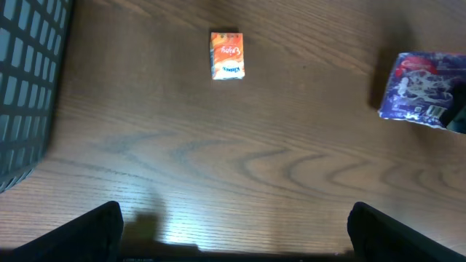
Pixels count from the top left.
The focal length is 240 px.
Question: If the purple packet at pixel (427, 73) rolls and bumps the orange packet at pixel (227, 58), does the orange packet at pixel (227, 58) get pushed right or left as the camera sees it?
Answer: left

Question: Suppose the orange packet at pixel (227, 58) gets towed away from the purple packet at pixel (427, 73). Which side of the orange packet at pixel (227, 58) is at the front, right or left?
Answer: left

